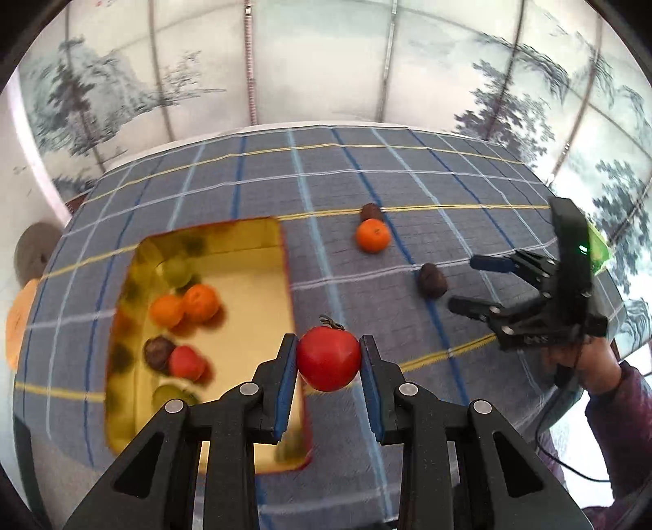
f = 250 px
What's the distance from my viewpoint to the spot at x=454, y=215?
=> 36.1 centimeters.
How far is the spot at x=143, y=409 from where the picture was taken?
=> Somewhere near 17.2 centimeters.
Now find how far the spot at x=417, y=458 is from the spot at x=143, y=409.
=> I get 25.7 centimeters.
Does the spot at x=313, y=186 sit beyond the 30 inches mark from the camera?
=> no
